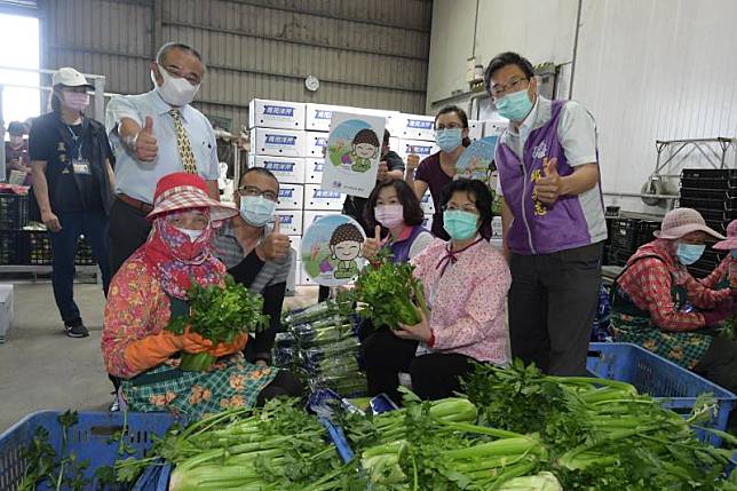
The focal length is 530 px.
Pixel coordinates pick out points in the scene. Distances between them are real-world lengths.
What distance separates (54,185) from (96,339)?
4.48 ft

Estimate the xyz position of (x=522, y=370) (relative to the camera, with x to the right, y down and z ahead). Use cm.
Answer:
(47, 38, 162)

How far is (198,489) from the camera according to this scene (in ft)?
4.15

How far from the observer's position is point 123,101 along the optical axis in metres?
2.79

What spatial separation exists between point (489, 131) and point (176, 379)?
637 centimetres

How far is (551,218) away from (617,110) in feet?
20.7

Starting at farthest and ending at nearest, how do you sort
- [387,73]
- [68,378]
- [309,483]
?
1. [387,73]
2. [68,378]
3. [309,483]

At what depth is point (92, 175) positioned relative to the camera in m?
4.42

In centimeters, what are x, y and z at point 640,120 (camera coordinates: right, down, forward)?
(377, -173, 736)

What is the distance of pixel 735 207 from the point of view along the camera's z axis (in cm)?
494

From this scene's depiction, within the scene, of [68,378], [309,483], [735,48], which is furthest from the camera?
[735,48]

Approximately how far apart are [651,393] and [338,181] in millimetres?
2353

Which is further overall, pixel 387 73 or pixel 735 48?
pixel 387 73

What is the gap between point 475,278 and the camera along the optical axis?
2.51 meters

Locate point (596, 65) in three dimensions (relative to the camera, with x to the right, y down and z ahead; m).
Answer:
(3.57, -2.81, 8.31)

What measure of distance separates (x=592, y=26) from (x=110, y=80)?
10.4m

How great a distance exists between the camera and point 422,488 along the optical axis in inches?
47.5

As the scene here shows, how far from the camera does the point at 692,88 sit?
645 cm

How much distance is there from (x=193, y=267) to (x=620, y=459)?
5.28 feet

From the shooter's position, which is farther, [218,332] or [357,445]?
[218,332]

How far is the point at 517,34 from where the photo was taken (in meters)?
10.6

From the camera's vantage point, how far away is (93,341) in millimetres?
4609

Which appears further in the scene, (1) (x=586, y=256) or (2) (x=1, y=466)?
(1) (x=586, y=256)
